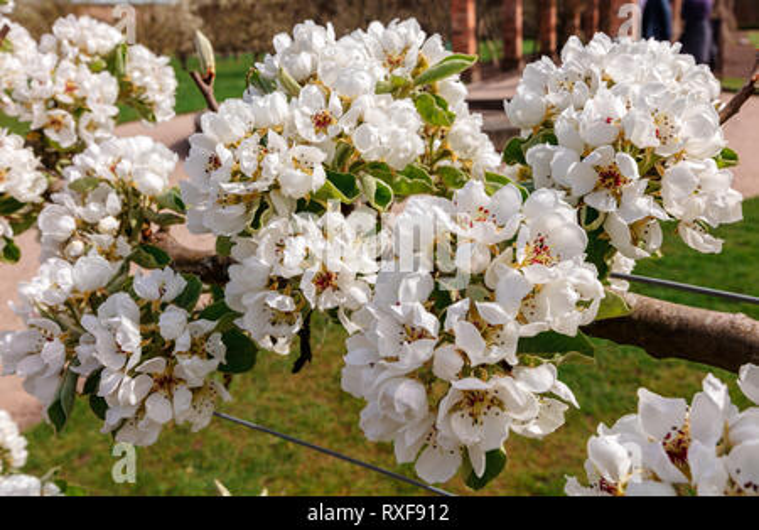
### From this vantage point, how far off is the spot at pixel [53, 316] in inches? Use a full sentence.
The z-distance from the camera to the spot at pixel [53, 316] is 23.3 inches.

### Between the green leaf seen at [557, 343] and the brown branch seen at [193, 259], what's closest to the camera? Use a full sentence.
Weighing the green leaf seen at [557, 343] against the brown branch seen at [193, 259] for camera distance, the nearer is the green leaf.

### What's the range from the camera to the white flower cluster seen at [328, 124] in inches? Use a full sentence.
From the viewpoint of this photo, the white flower cluster seen at [328, 124] is 22.0 inches away.

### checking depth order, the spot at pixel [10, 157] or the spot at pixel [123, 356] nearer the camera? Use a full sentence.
Of the spot at pixel [10, 157] and the spot at pixel [123, 356], the one in front from the camera's view is the spot at pixel [123, 356].

